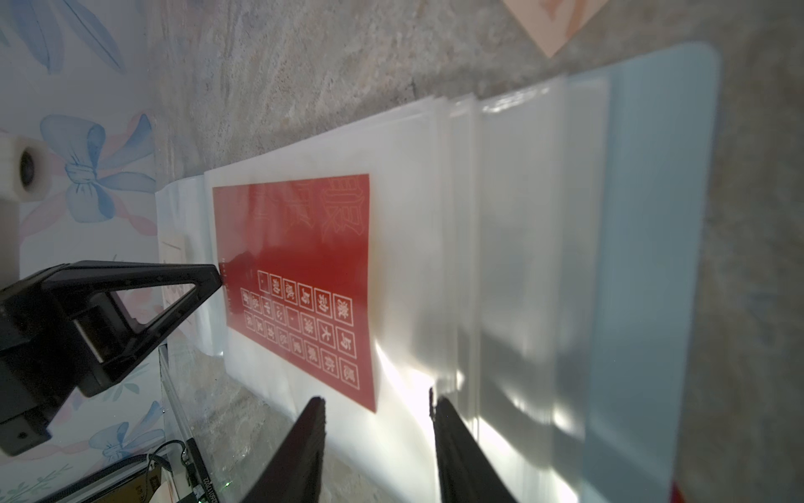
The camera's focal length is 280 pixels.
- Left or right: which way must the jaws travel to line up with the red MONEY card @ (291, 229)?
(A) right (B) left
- B
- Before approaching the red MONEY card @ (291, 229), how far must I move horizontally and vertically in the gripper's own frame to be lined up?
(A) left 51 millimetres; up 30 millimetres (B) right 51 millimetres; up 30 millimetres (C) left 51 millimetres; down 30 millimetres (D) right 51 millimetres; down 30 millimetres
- A
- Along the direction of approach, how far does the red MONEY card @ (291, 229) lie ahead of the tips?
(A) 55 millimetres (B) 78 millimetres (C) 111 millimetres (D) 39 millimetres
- B
